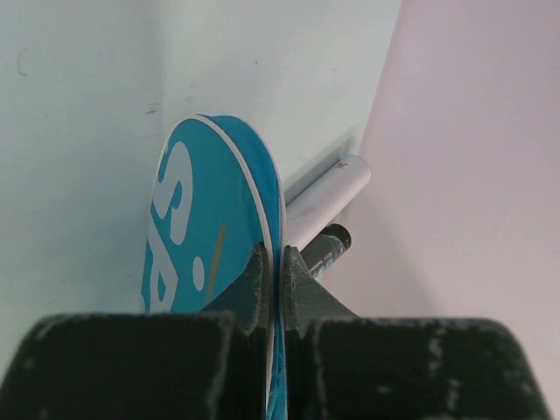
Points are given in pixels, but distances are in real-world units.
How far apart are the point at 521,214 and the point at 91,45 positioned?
24.94 inches

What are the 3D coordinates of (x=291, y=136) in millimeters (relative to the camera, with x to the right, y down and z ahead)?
(12, -104, 470)

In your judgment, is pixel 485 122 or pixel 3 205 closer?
pixel 3 205

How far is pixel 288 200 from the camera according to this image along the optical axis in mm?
551

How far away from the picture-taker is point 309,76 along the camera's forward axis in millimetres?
436

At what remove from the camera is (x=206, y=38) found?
0.290 m

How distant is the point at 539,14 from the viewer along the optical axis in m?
0.462

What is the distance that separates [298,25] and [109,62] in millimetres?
221

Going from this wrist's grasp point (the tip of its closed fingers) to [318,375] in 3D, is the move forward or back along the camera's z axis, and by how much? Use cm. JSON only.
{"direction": "back", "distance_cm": 11.5}

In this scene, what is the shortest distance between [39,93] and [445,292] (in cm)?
73.3

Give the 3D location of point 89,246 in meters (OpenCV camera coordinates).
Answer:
(-0.167, 0.029, 0.292)

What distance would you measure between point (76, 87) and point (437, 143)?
1.849 ft

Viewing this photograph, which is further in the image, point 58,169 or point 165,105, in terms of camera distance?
point 165,105

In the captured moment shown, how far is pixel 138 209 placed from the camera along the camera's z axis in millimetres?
315

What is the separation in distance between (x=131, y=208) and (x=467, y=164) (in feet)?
1.774

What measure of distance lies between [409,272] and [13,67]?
72.7 cm

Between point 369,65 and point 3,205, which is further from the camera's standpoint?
point 369,65

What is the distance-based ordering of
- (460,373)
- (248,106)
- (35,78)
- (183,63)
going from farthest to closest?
(248,106) → (183,63) → (35,78) → (460,373)

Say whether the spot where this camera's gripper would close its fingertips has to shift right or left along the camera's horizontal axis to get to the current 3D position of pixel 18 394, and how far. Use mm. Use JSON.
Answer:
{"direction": "left", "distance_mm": 21}

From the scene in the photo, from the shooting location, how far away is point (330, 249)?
67.2cm

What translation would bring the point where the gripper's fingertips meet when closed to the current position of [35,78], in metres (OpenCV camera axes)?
(-0.150, -0.100, 0.057)

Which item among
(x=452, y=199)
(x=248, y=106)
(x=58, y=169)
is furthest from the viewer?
(x=452, y=199)

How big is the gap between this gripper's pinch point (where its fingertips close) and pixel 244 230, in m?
0.026

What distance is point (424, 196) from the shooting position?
0.657 m

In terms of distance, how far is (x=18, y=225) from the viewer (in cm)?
23.9

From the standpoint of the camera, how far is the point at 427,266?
70.7 centimetres

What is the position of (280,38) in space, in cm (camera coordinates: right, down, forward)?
(-0.3, -18.5, 36.3)
